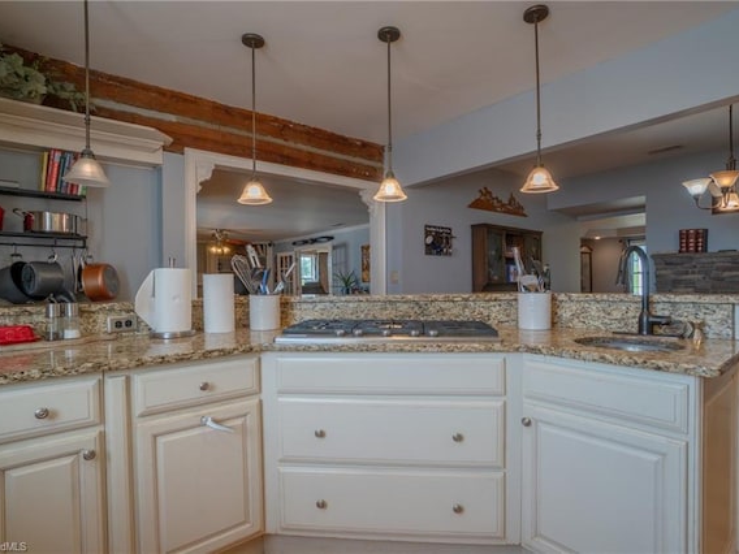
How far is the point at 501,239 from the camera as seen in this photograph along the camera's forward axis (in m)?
4.95

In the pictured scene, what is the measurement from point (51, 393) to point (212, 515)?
2.28ft

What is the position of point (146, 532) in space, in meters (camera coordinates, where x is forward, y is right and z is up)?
(1.38, -0.73, -0.84)

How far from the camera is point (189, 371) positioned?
4.81 ft

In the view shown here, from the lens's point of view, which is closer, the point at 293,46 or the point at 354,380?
the point at 354,380

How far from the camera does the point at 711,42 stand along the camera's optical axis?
6.75 ft

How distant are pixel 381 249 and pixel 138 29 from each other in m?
2.50

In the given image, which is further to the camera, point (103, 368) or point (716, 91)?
point (716, 91)

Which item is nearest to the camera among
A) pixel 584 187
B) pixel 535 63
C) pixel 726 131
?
pixel 535 63

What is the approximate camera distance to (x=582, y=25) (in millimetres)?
2125

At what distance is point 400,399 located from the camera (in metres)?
1.55

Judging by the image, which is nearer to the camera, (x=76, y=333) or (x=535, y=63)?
(x=76, y=333)

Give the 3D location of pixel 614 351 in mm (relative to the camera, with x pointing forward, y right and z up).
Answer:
(1275, 791, -241)

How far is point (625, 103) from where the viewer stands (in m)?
2.40

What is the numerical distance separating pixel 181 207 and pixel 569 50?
2702 mm

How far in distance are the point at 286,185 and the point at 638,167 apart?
4.30m

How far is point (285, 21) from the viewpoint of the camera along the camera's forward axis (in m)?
2.13

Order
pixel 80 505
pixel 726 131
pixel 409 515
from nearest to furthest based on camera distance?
pixel 80 505
pixel 409 515
pixel 726 131

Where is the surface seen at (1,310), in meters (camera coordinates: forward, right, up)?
(1.70, -1.46, -0.13)

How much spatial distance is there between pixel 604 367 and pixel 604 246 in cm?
1001

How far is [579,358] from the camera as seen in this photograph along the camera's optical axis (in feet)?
4.30

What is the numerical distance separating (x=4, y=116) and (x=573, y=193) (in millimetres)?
5740

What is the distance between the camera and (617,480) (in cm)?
125
